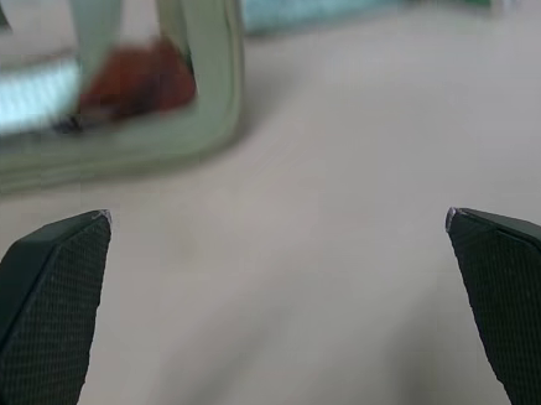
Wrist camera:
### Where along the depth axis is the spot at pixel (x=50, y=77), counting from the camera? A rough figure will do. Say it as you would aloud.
twenty centimetres

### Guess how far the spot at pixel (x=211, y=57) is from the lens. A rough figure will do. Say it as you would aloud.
twenty-two centimetres

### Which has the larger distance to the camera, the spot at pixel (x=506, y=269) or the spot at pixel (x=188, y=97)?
the spot at pixel (x=188, y=97)

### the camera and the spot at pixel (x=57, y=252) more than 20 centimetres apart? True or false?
false

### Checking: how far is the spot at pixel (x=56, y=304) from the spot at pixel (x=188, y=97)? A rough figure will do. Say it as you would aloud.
eighteen centimetres

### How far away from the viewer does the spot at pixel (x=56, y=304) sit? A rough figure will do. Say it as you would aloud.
seven centimetres

